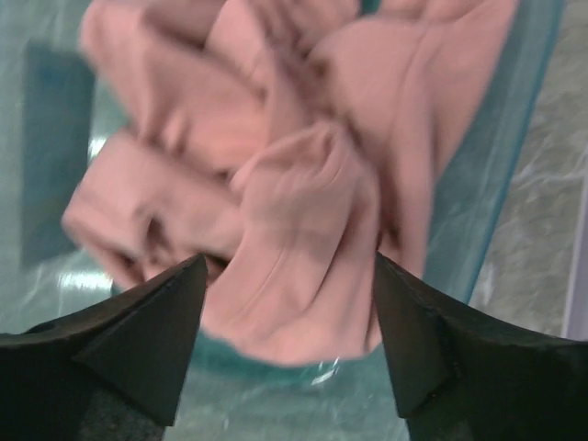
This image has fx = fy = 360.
### Report the depth value at the spot at pixel <513, 123>. I need it in inches. Leave out the unit.
9.4

### Give me the depth of the spot at pixel <342, 21>. I need it in inches. Leave out the unit.
7.6

### I'm checking: the spot at pixel <344, 214> further than 13 inches from the camera?
no

